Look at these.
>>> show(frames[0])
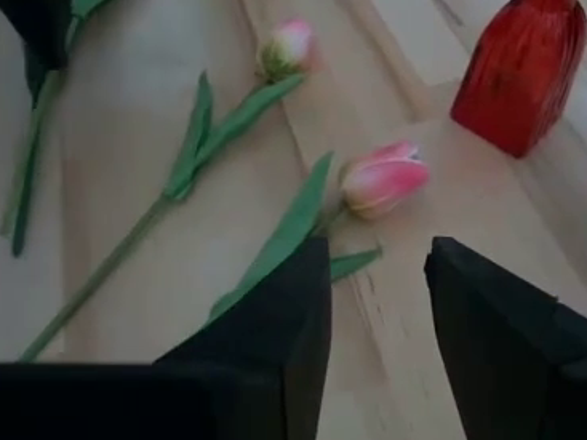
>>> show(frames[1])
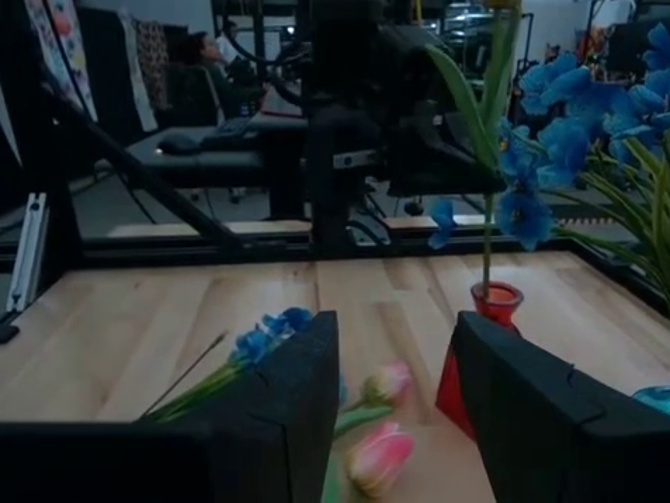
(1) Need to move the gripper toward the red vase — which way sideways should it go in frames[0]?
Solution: right
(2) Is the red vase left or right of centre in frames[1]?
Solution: right
